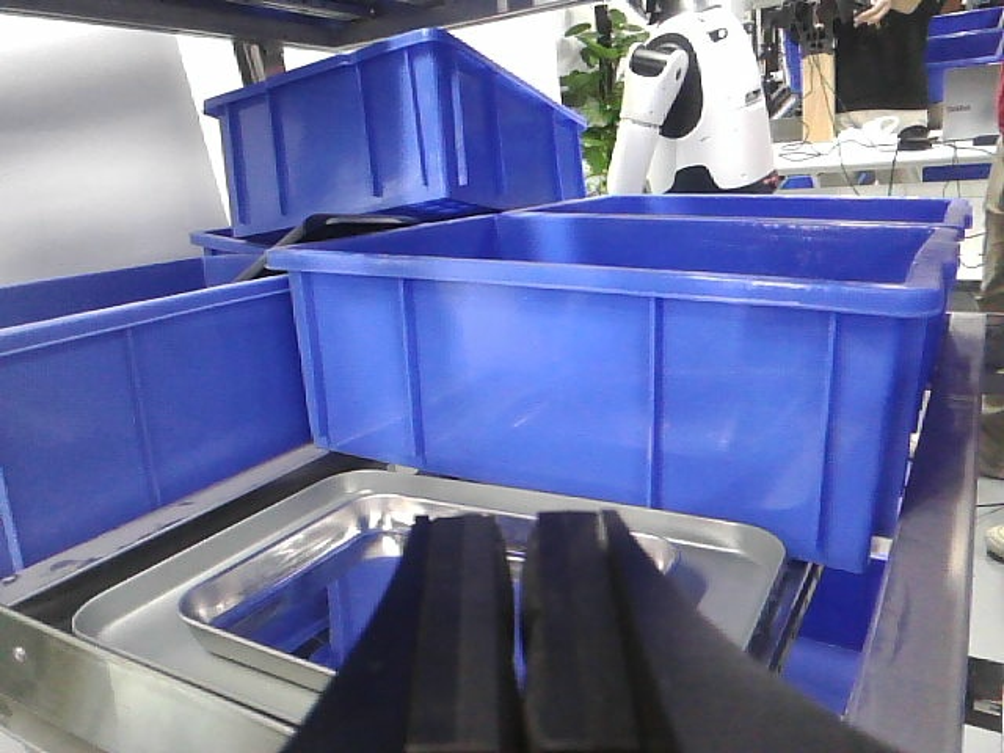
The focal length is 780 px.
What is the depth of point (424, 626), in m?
0.086
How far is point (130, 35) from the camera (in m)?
1.014
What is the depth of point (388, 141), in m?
0.828
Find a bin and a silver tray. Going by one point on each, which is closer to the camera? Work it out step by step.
Bin: at (687, 364), depth ≈ 47.6 cm
Silver tray: at (347, 552), depth ≈ 52.5 cm
Depths: 47.6 < 52.5
Closer: bin
